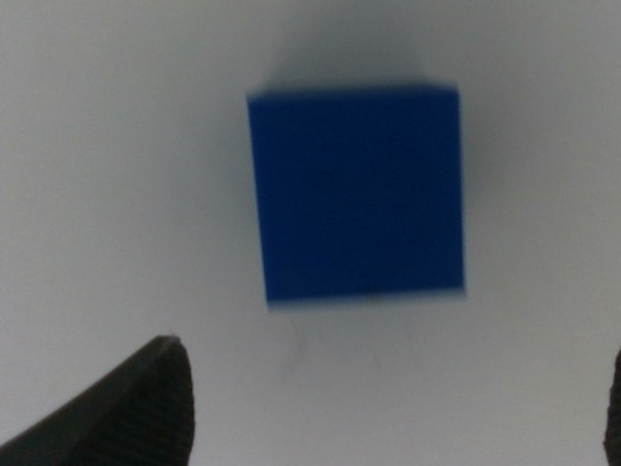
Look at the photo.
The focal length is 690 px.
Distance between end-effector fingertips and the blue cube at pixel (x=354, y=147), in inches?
2.6 in
